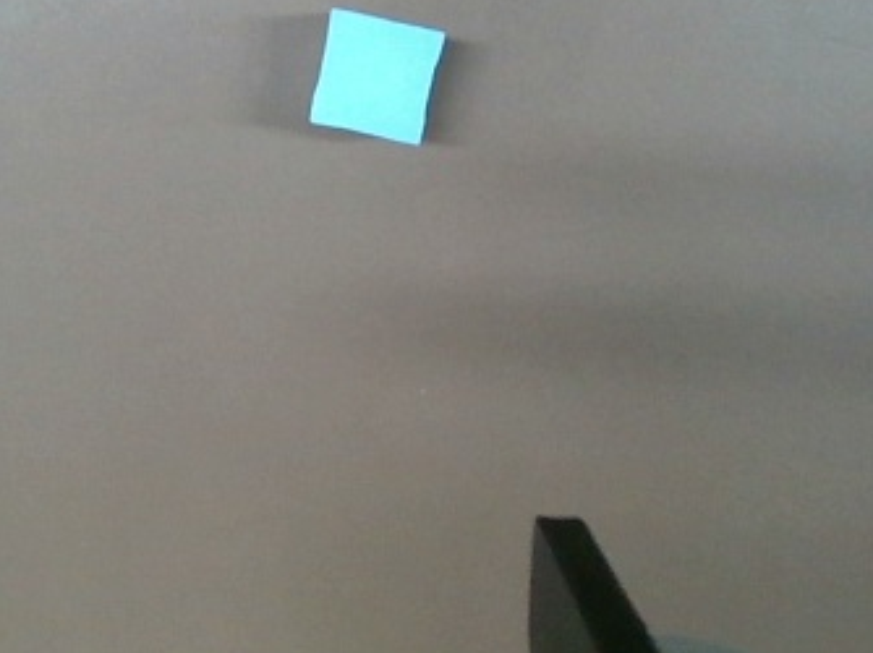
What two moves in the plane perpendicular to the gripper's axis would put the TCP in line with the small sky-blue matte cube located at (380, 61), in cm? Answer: right: 5.2 centimeters, up: 9.7 centimeters
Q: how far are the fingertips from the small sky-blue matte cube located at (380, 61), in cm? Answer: roughly 38.6 centimeters
